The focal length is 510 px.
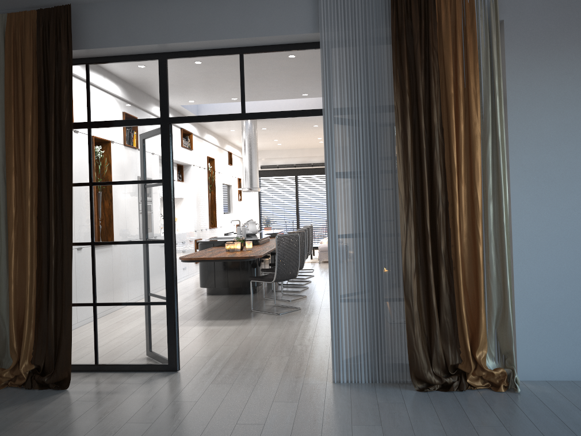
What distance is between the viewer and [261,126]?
12130 millimetres

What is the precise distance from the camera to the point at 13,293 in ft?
13.4

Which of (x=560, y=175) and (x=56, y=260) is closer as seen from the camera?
(x=560, y=175)

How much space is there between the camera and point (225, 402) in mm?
3599

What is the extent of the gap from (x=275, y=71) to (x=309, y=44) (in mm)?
350

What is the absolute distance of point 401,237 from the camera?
369 centimetres

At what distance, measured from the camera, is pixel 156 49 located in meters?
4.21

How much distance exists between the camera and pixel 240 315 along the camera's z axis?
6.58 metres

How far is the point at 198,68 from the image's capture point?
14.0ft

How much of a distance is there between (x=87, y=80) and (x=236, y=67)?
4.29ft

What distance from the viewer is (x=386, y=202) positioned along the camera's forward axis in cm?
388

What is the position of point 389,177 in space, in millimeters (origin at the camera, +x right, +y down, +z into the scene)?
(752, -309, 3881)

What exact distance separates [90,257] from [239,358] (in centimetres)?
159

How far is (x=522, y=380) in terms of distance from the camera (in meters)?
3.83

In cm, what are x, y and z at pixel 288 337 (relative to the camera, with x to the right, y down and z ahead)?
(-2, 125, 537)

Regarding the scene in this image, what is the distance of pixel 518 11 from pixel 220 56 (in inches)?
92.5

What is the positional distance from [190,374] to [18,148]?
233 centimetres

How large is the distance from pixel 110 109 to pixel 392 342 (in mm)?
3020

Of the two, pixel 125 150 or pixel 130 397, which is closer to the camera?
pixel 130 397

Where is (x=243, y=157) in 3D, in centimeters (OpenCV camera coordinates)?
(-101, -131, 1096)

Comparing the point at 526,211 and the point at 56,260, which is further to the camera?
the point at 56,260

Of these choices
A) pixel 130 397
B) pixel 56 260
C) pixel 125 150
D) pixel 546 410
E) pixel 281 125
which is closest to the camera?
pixel 546 410

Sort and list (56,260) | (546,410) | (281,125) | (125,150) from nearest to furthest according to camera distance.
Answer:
(546,410) < (56,260) < (125,150) < (281,125)
